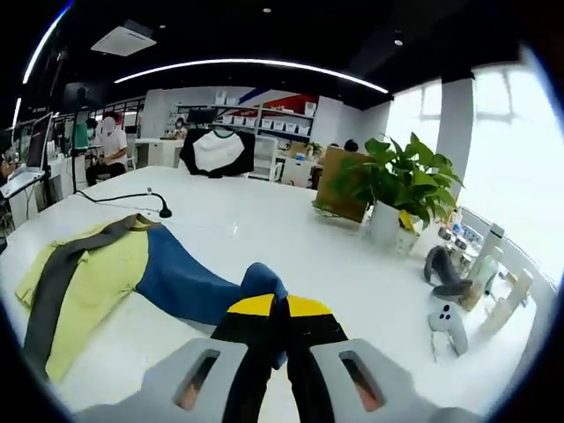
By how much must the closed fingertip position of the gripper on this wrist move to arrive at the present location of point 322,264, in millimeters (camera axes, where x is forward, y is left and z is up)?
(261, -80, -63)

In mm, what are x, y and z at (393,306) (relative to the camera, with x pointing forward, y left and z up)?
(280, -222, -188)

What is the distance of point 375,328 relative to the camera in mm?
231

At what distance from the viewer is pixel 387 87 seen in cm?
279.5

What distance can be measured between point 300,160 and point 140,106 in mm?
6266

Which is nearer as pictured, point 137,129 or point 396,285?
point 396,285

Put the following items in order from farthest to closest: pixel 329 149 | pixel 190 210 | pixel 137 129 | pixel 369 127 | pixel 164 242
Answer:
pixel 137 129
pixel 369 127
pixel 329 149
pixel 190 210
pixel 164 242

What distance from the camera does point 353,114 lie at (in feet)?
14.659

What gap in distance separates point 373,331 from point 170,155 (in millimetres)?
3826

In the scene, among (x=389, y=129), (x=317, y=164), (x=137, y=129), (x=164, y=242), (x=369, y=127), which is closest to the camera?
(x=164, y=242)

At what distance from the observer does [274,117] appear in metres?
4.566

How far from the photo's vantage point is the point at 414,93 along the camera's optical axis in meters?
2.199

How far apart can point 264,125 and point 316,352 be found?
16.742 ft

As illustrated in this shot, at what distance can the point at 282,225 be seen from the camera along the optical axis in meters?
0.537

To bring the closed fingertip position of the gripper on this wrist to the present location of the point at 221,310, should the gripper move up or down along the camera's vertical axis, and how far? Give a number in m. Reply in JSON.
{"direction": "down", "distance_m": 0.073}

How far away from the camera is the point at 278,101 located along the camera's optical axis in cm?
455.2

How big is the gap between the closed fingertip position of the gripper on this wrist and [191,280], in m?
0.186

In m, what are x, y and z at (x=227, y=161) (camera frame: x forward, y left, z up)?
(1.003, 0.298, 0.279)

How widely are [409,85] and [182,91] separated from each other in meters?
6.076

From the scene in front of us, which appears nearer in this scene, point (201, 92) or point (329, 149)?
point (329, 149)

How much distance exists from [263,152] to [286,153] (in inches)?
38.66

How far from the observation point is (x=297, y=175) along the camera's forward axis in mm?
2777

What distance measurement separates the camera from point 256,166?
2165 mm

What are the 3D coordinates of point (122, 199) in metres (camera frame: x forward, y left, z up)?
(0.465, 0.543, 0.038)

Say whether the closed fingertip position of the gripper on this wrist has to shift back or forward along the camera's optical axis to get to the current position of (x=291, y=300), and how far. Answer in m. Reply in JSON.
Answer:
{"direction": "back", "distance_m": 0.029}

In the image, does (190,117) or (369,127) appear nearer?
(190,117)

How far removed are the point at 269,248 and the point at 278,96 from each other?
17.264 ft
